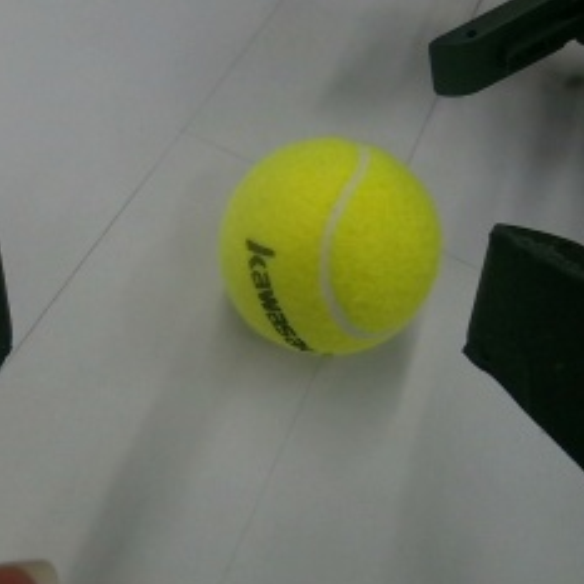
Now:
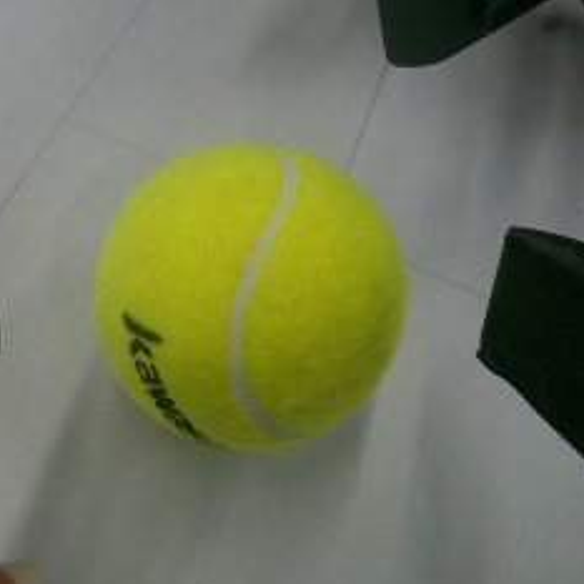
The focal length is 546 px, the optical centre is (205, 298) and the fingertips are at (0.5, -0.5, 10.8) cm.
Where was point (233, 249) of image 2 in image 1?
[326, 194]
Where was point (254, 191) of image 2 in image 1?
[340, 162]
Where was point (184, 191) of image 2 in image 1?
[292, 161]
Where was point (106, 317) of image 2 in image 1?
[231, 245]
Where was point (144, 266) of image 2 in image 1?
[264, 207]
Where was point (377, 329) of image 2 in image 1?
[420, 257]
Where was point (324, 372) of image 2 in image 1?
[382, 279]
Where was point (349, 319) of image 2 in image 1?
[401, 246]
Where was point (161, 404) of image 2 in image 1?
[267, 305]
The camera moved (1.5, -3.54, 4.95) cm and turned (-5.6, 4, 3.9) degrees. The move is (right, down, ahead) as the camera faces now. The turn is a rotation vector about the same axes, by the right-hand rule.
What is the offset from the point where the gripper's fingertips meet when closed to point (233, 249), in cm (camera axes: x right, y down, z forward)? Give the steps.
In image 1: (326, 194)
Lens distortion: small
Without the rotation = (326, 194) rotated by (5.6, -4, -3.9) degrees = (280, 132)
Parallax in y = 132 − 249 = -117 px
Pixels from centre = 132 − 298 = -166 px
Depth = (focal length × move down − pixels from centre × move ahead) / parallax = (546 × (-3.54) − (-166) × 4.95) / (-117) = (-1932.84 − (-821.7)) / (-117) = -1111.14 / (-117) = 9.5 cm
Right of the camera = (x − centre x) × depth / focal length = (233 − 205) × 9.5 / 546 = 0.5 cm
Down from the camera = (y − centre y) × depth / focal length = (249 − 298) × 9.5 / 546 = -0.9 cm
From the fingertips = (right, down, depth) − fingertips = (0.5, -0.9, 9.5) − (0.5, -0.5, 10.8) = (0.0, -0.4, -1.3) cm
Between the fingers? yes
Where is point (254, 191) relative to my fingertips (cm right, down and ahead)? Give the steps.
In image 1: (340, 162)
Lens distortion: small
Without the rotation = (340, 162) rotated by (5.6, -4, -3.9) degrees = (292, 98)
Parallax in y = 98 − 191 = -93 px
Pixels from centre = 98 − 298 = -200 px
Depth = (focal length × move down − pixels from centre × move ahead) / parallax = (546 × (-3.54) − (-200) × 4.95) / (-93) = (-1932.84 − (-990)) / (-93) = -942.84 / (-93) = 10.1 cm
Right of the camera = (x − centre x) × depth / focal length = (254 − 205) × 10.1 / 546 = 0.9 cm
Down from the camera = (y − centre y) × depth / focal length = (191 − 298) × 10.1 / 546 = -2.0 cm
From the fingertips = (right, down, depth) − fingertips = (0.9, -2.0, 10.1) − (0.5, -0.5, 10.8) = (0.4, -1.5, -0.7) cm
Between the fingers? maybe
